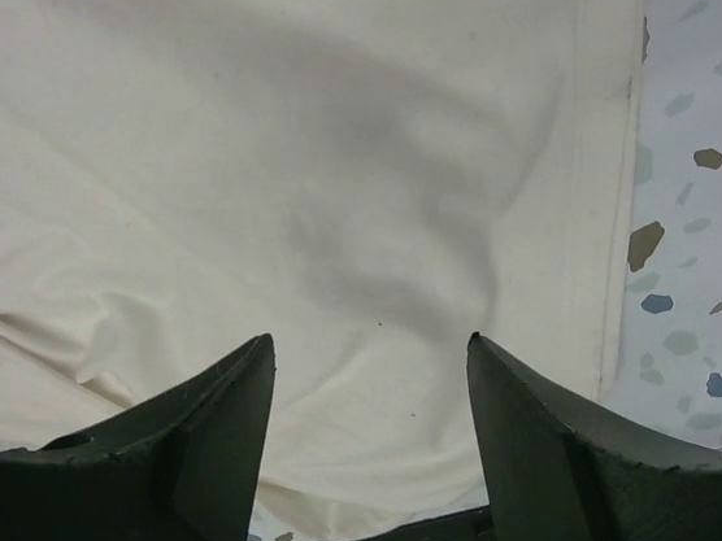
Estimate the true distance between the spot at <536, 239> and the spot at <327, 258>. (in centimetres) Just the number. 10.1
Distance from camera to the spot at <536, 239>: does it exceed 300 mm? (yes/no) no
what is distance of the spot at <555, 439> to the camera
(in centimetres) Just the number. 7.6
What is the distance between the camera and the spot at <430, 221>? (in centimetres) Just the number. 23.9
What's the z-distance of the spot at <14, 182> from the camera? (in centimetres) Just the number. 24.4
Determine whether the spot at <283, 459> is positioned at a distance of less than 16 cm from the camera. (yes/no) no
